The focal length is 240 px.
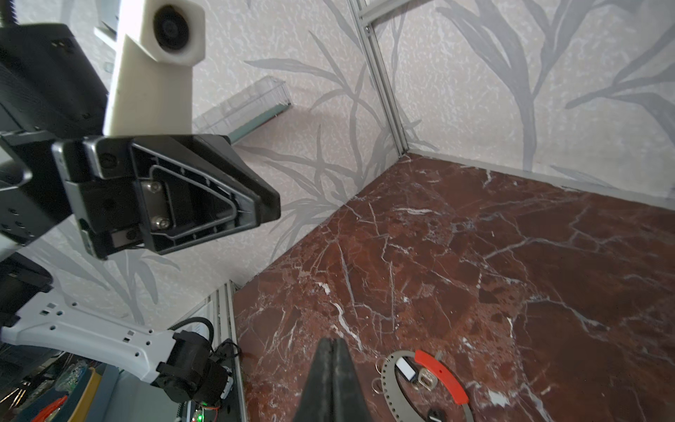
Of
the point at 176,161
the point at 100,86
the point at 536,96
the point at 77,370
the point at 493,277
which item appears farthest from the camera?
the point at 77,370

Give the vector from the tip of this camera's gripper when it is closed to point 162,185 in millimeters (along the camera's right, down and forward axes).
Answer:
(-97, -66, 47)

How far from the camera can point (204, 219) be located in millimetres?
161

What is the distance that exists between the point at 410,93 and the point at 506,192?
371mm

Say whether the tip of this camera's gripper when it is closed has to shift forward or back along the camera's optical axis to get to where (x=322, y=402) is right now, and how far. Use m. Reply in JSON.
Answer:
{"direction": "back", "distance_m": 0.032}

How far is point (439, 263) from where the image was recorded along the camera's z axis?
0.46 metres

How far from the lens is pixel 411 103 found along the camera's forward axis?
71.3 cm

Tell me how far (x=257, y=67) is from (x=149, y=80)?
548 millimetres

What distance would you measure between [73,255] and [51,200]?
565 millimetres

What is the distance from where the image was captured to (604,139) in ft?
1.31

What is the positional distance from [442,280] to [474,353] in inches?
4.75

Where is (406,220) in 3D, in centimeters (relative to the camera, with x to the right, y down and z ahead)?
(19.1, 1.7, 58.0)

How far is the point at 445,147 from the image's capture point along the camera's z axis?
704mm

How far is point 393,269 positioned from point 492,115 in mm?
396

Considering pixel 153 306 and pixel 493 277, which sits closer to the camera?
pixel 493 277

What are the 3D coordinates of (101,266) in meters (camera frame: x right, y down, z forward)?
(-0.582, 0.127, 0.608)

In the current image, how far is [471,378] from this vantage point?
31.8 cm

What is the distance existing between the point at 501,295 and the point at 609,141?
307 mm

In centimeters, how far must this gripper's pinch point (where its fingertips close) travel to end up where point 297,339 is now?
44.3

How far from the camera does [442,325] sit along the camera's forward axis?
0.38 meters

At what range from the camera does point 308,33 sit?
630mm

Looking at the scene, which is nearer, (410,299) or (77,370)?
(410,299)

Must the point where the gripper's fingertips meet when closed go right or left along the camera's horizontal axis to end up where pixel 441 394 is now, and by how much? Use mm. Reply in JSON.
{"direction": "right", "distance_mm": 154}

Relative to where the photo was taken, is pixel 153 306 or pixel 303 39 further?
pixel 153 306

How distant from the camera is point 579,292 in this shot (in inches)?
12.95

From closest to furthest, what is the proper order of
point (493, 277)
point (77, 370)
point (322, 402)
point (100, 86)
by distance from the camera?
point (322, 402), point (100, 86), point (493, 277), point (77, 370)

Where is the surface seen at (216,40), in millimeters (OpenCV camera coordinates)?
(-263, -376, 555)
